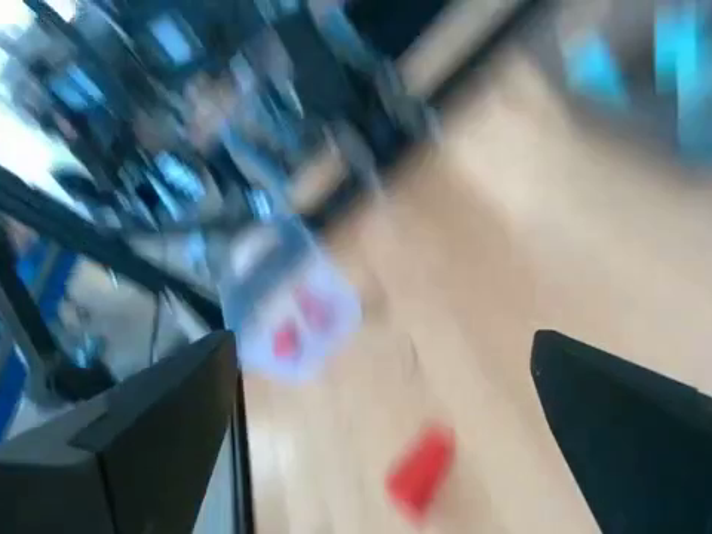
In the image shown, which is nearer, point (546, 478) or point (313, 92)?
point (546, 478)

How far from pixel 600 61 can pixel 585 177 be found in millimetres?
96

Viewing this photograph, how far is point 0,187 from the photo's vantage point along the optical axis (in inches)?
21.07

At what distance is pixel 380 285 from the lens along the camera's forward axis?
544 mm

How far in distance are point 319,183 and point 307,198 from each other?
31 mm

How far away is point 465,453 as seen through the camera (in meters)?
0.361

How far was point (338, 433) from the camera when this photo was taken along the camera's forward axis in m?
0.460

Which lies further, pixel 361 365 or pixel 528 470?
pixel 361 365

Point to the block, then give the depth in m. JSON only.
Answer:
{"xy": [422, 466], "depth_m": 0.368}

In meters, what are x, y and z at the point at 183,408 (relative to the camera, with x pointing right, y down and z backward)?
(-0.027, 0.022, -0.074)

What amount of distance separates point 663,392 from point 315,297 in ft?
1.778

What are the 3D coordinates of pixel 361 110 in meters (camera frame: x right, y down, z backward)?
(0.006, -0.204, -0.623)

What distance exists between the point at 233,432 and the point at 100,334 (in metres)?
3.789

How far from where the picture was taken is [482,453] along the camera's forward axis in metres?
0.351

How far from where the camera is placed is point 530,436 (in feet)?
1.097

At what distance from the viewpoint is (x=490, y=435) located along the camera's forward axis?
1.165 feet

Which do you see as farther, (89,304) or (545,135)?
(89,304)

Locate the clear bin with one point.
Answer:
(294, 321)

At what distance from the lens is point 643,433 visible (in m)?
0.071
